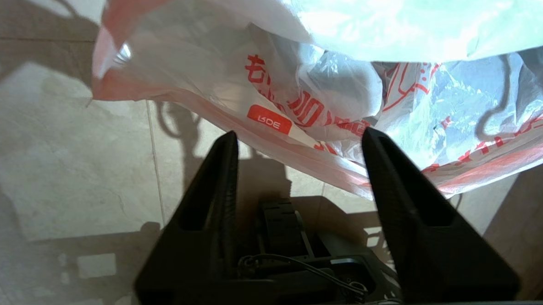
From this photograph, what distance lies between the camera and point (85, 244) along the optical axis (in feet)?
1.791

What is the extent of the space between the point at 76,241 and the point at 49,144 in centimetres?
19.8

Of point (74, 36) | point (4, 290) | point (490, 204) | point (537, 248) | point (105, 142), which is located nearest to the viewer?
point (74, 36)

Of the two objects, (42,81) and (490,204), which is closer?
(42,81)

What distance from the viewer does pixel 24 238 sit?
1.697 feet

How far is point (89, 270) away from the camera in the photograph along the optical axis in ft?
1.895

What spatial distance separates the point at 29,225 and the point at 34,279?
5.35 inches

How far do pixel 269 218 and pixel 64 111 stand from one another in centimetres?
34.7

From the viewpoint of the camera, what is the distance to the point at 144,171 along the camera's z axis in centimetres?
49.8

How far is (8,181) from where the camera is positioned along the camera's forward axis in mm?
464

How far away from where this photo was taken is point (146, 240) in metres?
0.569

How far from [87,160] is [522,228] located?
103.3 centimetres

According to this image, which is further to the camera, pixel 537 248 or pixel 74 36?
pixel 537 248

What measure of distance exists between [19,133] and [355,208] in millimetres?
603

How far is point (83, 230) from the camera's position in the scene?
53.1 cm

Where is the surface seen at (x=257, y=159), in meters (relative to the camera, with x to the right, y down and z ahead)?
(-0.028, 0.012, 0.531)

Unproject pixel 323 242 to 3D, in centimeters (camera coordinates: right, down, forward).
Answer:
(9.4, 17.0, 55.4)

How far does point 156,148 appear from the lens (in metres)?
0.481

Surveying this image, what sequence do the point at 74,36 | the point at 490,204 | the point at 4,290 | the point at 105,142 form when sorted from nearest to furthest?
the point at 74,36 < the point at 105,142 < the point at 4,290 < the point at 490,204

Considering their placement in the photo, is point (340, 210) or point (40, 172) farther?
point (340, 210)

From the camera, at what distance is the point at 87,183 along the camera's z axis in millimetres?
489

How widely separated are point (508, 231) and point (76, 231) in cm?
101.4

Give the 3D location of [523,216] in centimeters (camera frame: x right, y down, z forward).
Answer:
(65.3, 16.8, 76.2)
